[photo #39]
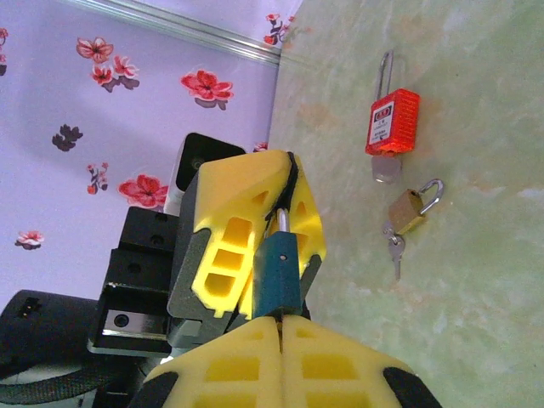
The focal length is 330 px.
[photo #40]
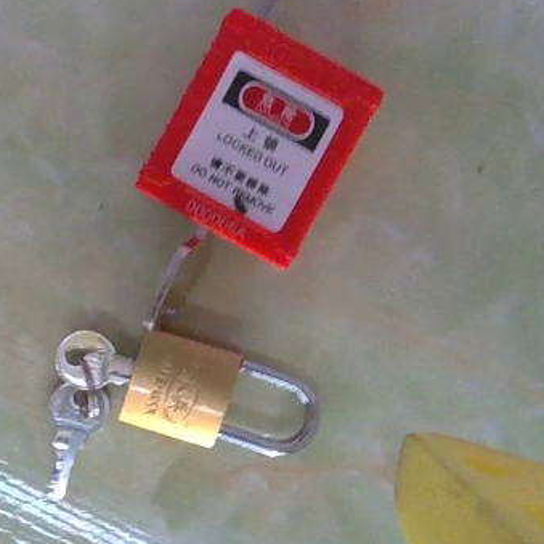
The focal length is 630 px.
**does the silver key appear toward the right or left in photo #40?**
Left

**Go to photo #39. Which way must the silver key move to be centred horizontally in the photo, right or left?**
Left

